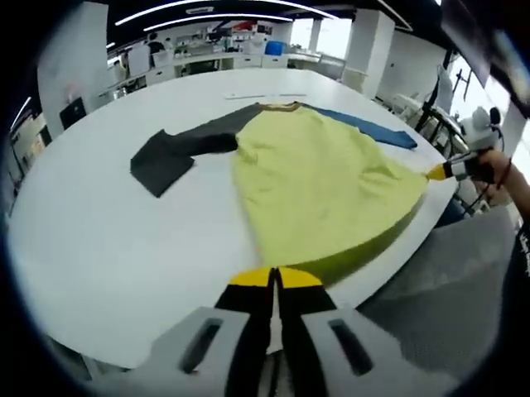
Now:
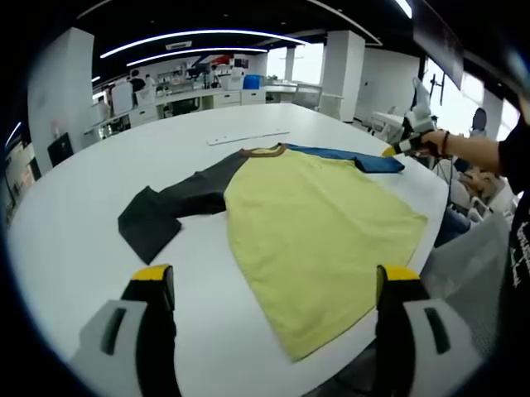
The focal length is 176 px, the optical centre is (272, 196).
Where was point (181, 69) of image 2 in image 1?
[201, 33]
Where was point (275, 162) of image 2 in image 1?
[288, 116]
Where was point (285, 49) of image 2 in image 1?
[311, 20]
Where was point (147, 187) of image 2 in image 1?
[162, 130]
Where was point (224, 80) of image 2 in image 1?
[246, 45]
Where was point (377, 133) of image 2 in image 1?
[397, 114]
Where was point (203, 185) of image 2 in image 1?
[217, 129]
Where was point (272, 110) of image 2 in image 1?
[292, 74]
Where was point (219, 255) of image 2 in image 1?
[224, 188]
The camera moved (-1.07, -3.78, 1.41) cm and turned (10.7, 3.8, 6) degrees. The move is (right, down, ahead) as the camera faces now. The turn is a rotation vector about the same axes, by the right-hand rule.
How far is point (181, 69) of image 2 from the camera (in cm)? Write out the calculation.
Match in image 1: (201, 33)
Lens distortion: too large to triangulate
Depth ~ 409.5 cm
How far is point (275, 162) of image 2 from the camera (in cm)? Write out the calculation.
Match in image 1: (288, 116)
Lens distortion: too large to triangulate
Depth ~ 40.9 cm
